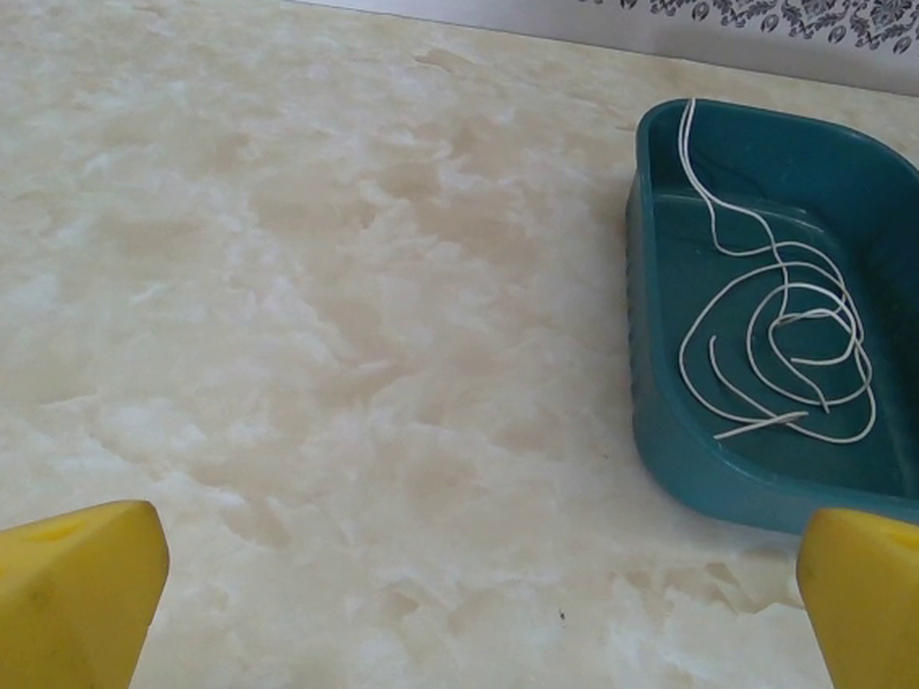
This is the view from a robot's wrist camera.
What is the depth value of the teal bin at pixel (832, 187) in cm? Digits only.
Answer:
39.0
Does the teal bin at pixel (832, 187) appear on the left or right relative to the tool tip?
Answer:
right
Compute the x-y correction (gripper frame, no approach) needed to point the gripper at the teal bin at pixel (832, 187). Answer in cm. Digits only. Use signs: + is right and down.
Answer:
21.6, 3.4
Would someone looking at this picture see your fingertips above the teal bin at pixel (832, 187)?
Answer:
no
